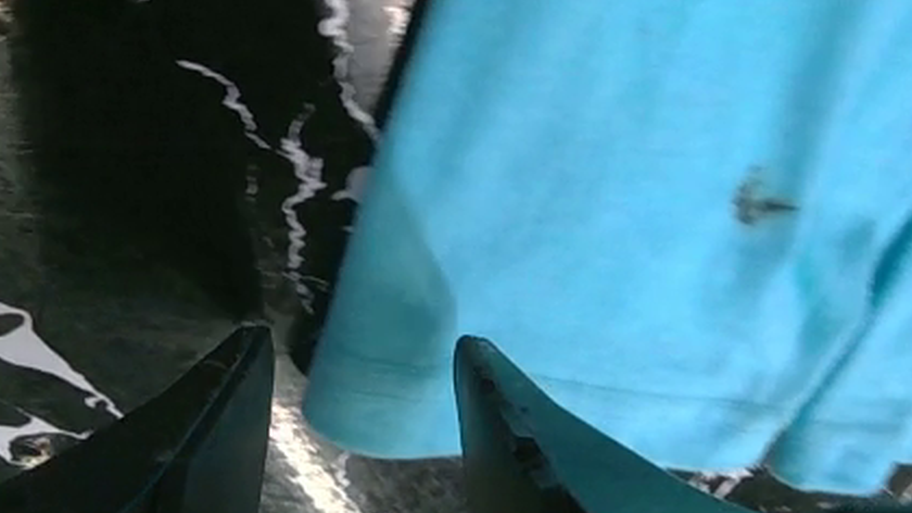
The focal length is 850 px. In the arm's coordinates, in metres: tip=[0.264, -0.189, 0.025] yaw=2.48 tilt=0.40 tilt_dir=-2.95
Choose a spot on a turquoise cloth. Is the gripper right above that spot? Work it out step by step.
Turquoise cloth: pixel (726, 146)
Going straight down, the gripper lands at: (353, 325)
Error right in the image ≈ 0.071 m
Error up in the image ≈ 0.029 m
Image right, in the arm's axes = (cos(yaw), sin(yaw)) = (cos(2.48), sin(2.48)) = (-0.789, 0.614)
Image up, in the arm's axes = (-sin(yaw), cos(yaw)) = (-0.614, -0.789)
Move = error right × image right + error up × image up = 0.071 × (-0.789, 0.614) + 0.029 × (-0.614, -0.789) = (-0.074, 0.021) m
Target = tip + move = (0.264, -0.189) + (-0.074, 0.021) = (0.190, -0.168) m
Distance to move = √((-0.074)² + 0.021²) = 0.077 m
Lined up (within 0.02 m)? 0.077 ≥ 0.02, so no
